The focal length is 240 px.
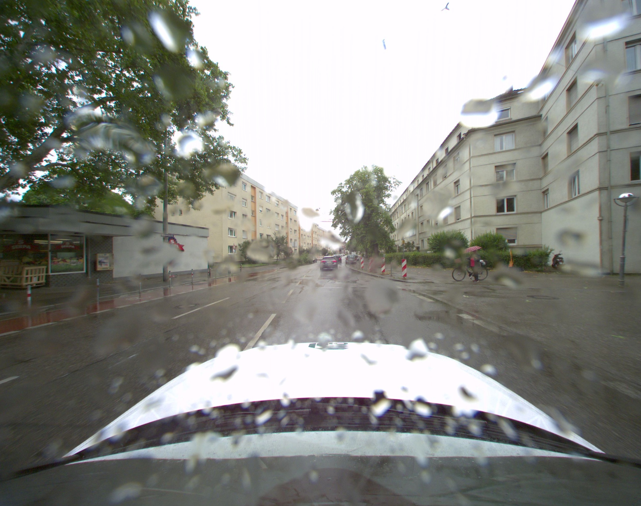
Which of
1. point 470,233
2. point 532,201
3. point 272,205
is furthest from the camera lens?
point 272,205

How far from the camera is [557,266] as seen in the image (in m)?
17.3

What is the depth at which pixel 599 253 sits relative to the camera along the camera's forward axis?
535 inches

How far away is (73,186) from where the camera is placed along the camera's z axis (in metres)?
15.9

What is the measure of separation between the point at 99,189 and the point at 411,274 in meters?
20.0

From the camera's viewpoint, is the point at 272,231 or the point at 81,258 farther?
the point at 272,231

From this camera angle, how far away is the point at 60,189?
15.5 m

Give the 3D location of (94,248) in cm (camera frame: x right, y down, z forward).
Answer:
(-1408, -18, 1463)

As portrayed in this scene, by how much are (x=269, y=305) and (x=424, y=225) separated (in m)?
39.3

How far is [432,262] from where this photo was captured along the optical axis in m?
21.4

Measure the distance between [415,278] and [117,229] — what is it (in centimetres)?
1746

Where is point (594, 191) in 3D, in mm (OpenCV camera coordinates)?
(15632, -3474, 13929)

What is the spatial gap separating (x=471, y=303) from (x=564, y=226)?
1762 centimetres

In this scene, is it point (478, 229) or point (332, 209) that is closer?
point (478, 229)

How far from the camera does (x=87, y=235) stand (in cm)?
1420

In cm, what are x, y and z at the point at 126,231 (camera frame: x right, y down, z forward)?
(-1204, -120, 1452)

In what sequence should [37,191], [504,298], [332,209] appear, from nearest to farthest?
1. [504,298]
2. [37,191]
3. [332,209]

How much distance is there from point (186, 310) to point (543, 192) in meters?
28.5

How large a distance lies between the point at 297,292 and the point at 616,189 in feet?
59.6

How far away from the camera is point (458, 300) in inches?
286

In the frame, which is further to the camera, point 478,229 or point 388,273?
point 478,229

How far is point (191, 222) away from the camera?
3646 cm

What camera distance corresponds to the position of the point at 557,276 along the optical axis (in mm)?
12493
